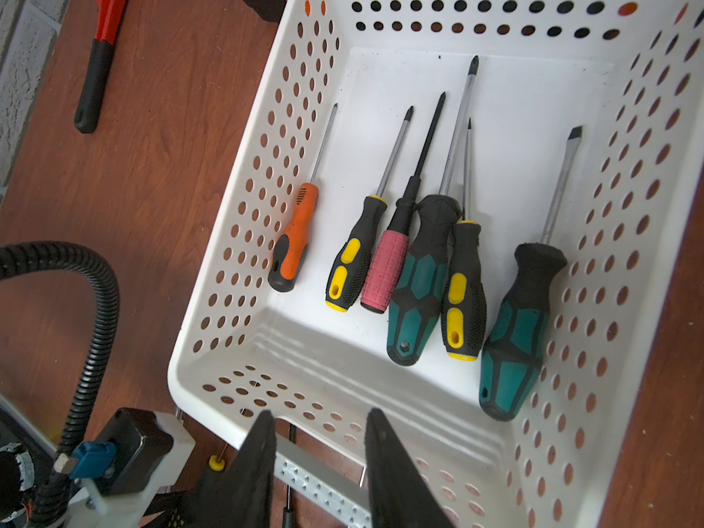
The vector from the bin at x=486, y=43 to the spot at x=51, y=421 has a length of 21.2 in.
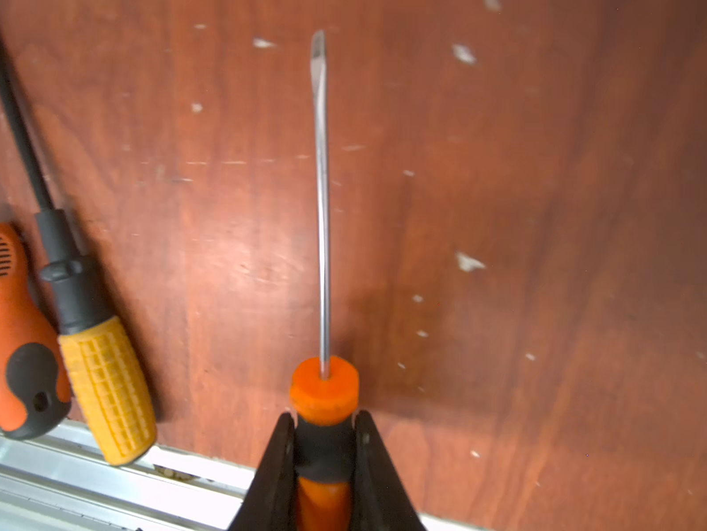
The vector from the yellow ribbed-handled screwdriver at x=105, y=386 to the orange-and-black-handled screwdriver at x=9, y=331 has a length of 1.7 in.
